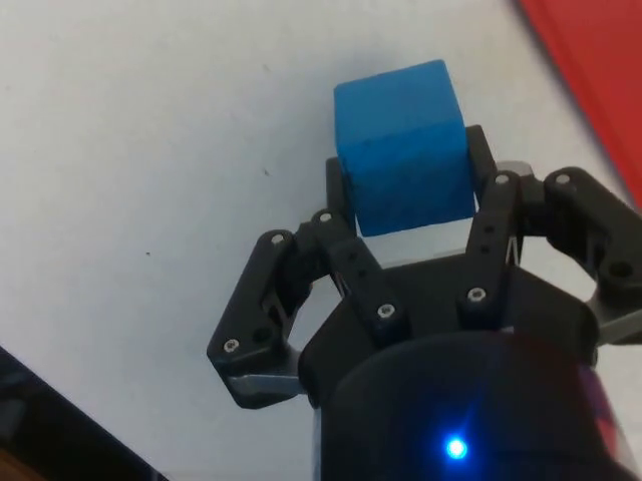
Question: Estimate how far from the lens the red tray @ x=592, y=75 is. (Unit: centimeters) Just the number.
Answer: 33.2

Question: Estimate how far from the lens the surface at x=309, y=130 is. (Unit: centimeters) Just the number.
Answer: 36.8

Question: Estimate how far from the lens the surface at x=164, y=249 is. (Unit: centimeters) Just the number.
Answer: 43.7

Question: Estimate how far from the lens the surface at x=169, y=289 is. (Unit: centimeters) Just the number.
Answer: 46.3

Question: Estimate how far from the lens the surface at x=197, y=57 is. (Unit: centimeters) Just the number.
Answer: 34.2

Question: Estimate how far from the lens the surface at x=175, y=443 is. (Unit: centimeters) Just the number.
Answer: 60.2

